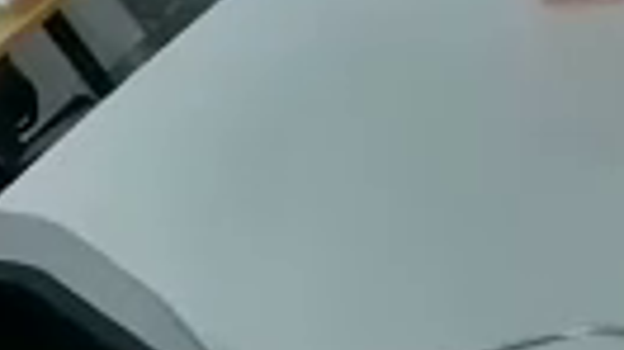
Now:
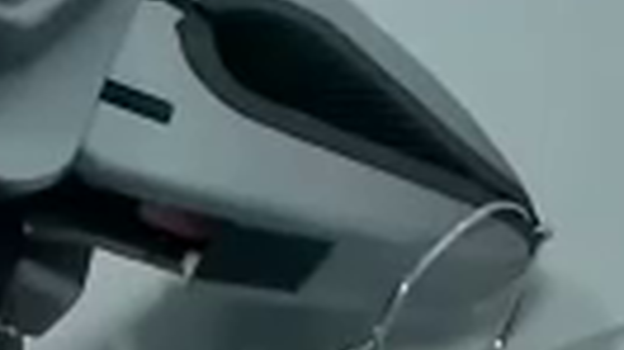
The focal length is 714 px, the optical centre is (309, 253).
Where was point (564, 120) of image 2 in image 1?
[318, 231]
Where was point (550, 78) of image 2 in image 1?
[308, 194]
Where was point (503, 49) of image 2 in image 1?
[272, 180]
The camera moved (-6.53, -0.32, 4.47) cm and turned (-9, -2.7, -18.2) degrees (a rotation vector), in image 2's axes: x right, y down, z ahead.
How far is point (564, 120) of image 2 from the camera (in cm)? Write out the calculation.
In image 1: (318, 231)
Lens distortion: too large to triangulate
Estimated depth ~ 25.1 cm
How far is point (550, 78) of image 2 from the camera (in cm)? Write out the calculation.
In image 1: (308, 194)
Lens distortion: too large to triangulate
Estimated depth ~ 27.4 cm
